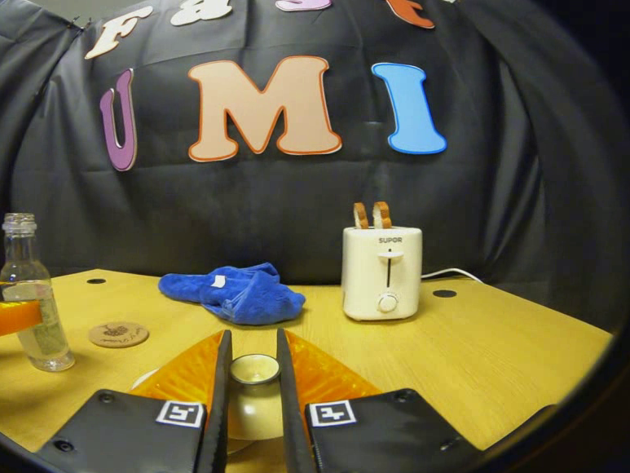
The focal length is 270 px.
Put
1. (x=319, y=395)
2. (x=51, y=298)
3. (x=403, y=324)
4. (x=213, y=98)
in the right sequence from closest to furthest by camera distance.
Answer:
(x=319, y=395)
(x=51, y=298)
(x=403, y=324)
(x=213, y=98)

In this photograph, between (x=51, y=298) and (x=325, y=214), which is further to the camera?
(x=325, y=214)

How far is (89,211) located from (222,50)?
2.323 feet

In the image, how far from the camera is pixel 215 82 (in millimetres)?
561

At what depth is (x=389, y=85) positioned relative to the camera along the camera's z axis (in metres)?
0.60

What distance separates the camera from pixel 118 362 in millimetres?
214

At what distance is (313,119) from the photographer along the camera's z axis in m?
0.61

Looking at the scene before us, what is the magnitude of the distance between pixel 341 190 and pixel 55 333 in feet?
2.11

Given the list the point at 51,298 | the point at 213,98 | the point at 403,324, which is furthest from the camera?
the point at 213,98

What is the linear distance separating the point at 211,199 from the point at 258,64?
18.20 inches

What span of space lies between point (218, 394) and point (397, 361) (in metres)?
0.28

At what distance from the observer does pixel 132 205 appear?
608 mm

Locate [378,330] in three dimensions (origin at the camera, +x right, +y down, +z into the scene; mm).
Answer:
(109, 171, 393)

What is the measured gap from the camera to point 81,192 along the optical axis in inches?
22.46

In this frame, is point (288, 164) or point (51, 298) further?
point (288, 164)

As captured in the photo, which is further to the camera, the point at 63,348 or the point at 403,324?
the point at 403,324

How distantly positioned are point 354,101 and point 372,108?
5.2 cm

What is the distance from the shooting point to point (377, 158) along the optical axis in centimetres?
63.1

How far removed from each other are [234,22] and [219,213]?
2.336ft

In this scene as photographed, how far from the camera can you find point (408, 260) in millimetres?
407

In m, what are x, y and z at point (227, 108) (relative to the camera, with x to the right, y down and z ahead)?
(-0.214, -0.380, 0.582)

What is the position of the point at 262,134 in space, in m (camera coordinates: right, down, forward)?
(-0.123, -0.291, 0.606)

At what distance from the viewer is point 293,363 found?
0.11 metres
